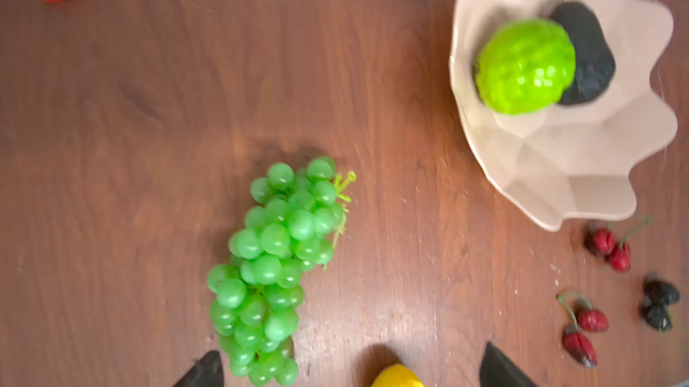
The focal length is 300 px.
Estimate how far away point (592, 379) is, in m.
0.358
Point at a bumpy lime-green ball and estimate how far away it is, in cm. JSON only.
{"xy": [527, 59], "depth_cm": 24.2}
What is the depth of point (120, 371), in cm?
21.7
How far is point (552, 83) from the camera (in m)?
0.245
